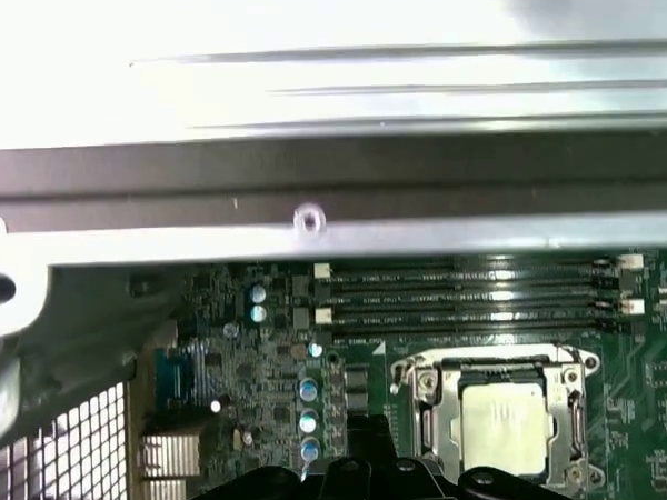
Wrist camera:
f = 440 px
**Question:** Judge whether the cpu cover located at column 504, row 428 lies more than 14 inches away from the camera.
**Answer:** No

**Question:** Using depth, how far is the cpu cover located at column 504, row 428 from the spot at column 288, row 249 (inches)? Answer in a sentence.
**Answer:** The cpu cover located at column 504, row 428 and the spot at column 288, row 249 are 7.2 inches apart.

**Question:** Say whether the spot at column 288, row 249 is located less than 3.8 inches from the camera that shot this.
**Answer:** Yes

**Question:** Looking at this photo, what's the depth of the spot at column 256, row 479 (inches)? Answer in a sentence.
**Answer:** The estimated depth of the spot at column 256, row 479 from the camera is 3.9 inches.

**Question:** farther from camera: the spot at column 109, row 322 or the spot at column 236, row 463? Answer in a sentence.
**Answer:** Ranking the spot at column 109, row 322 and the spot at column 236, row 463 by depth, the farther comes out as the spot at column 236, row 463.

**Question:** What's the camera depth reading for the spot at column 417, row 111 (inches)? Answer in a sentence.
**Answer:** The distance between the camera and the spot at column 417, row 111 comes out to 2.6 inches.

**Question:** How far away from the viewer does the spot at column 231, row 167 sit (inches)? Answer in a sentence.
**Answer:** The distance between the lens and the spot at column 231, row 167 is 2.6 inches.

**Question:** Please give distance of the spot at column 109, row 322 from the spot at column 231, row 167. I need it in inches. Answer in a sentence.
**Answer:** The spot at column 109, row 322 and the spot at column 231, row 167 sit about 3.0 inches from each other.

